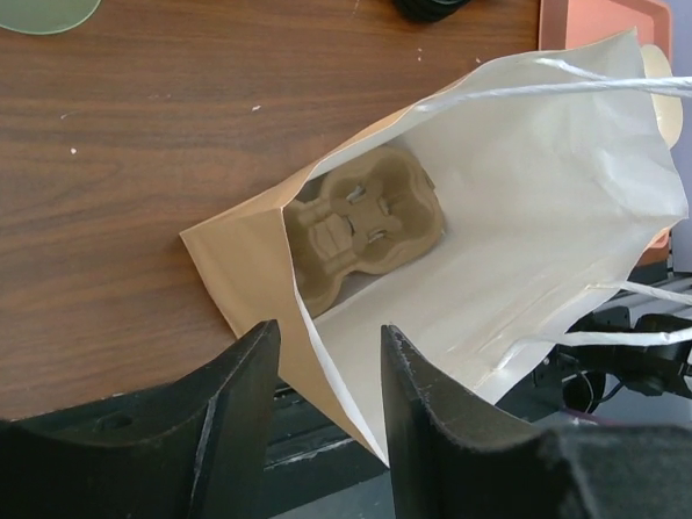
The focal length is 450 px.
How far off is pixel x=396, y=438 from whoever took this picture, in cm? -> I'd estimate 9.6 cm.
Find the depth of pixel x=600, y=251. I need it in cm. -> Around 26.1 cm.
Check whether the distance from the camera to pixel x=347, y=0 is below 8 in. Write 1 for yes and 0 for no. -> 0
